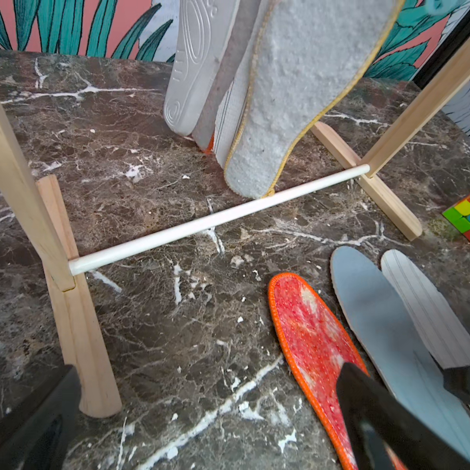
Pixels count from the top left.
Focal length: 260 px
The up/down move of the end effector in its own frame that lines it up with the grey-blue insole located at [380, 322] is 126 mm down.
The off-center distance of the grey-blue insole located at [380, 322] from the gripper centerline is 190 mm right.
